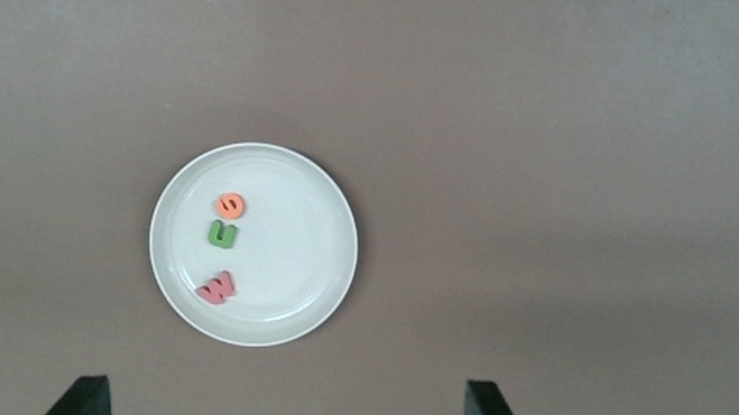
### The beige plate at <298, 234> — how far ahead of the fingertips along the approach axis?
42.4 centimeters

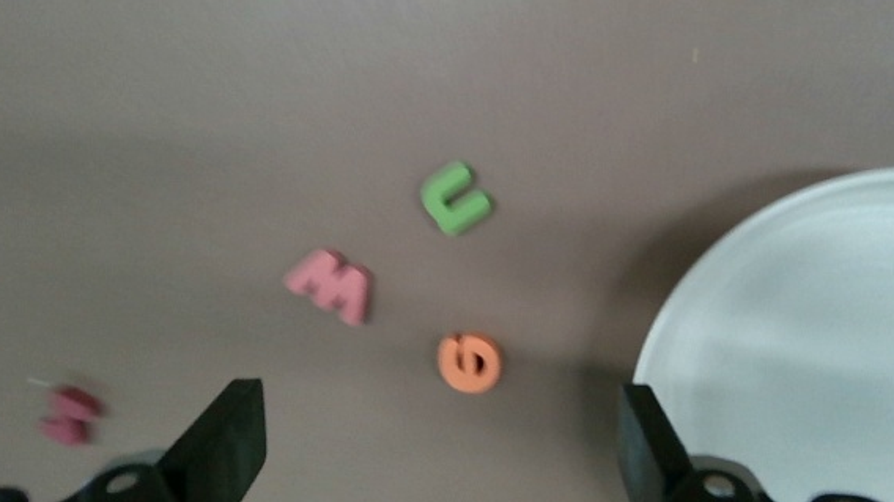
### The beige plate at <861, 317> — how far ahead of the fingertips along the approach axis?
7.7 centimeters

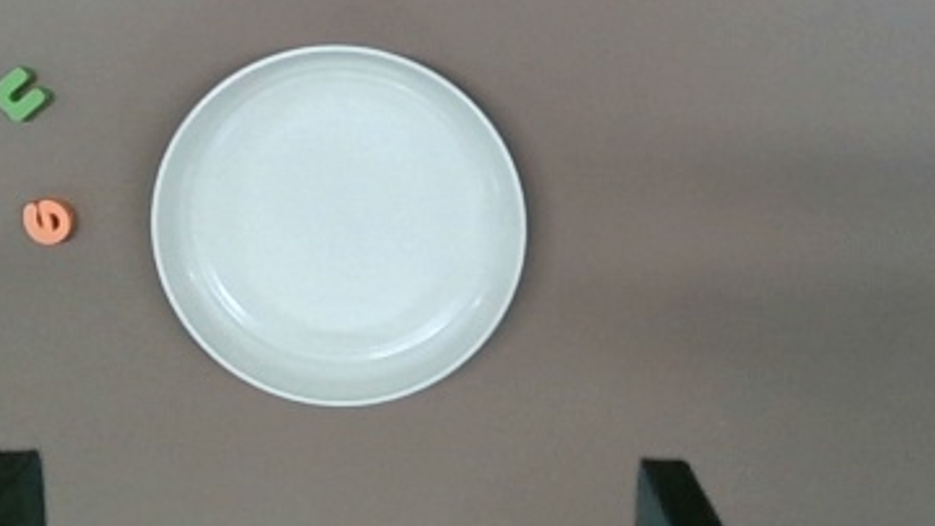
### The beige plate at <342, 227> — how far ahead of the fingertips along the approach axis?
38.8 centimeters

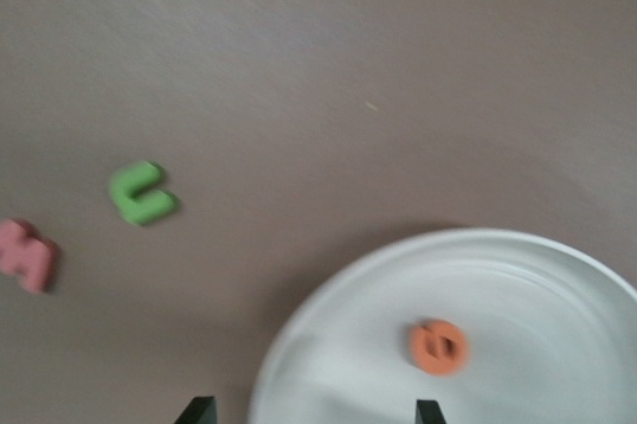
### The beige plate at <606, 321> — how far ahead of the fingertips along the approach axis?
4.6 centimeters

